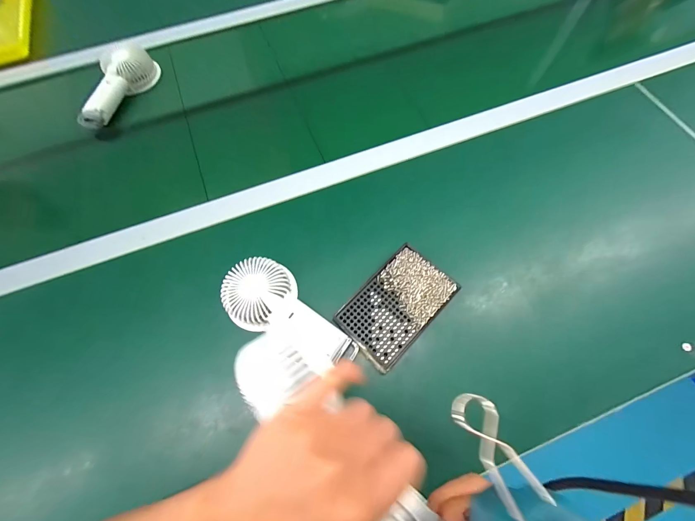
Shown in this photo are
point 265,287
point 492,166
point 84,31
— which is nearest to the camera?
point 265,287

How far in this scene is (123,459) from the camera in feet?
2.311

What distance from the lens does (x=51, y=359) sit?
20.26 inches

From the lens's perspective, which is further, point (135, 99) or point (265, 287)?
point (135, 99)

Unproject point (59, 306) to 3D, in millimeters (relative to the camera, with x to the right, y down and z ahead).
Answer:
(-422, 68, 430)

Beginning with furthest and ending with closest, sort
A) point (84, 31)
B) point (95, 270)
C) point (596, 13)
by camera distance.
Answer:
1. point (596, 13)
2. point (84, 31)
3. point (95, 270)

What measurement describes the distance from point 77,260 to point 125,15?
749 millimetres

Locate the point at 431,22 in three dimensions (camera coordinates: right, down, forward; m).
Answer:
(0.195, -0.552, 0.682)

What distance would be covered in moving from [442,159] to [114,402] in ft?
2.828

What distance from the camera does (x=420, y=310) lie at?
350 millimetres

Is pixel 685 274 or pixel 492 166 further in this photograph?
pixel 492 166

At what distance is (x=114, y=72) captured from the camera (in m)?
0.525

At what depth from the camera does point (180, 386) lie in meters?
0.743

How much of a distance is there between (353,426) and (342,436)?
1.4 centimetres

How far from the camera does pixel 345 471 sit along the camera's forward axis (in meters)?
0.162

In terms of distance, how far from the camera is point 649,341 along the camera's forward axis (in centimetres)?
35.2

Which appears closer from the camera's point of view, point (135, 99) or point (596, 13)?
point (135, 99)

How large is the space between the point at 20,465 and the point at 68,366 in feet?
0.703

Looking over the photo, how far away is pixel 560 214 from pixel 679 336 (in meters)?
0.209

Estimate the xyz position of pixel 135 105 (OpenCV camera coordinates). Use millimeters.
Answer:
(-398, -292, 551)

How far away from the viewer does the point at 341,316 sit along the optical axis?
35.6 cm

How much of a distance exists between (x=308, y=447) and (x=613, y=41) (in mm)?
2324

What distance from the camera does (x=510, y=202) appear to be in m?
0.506
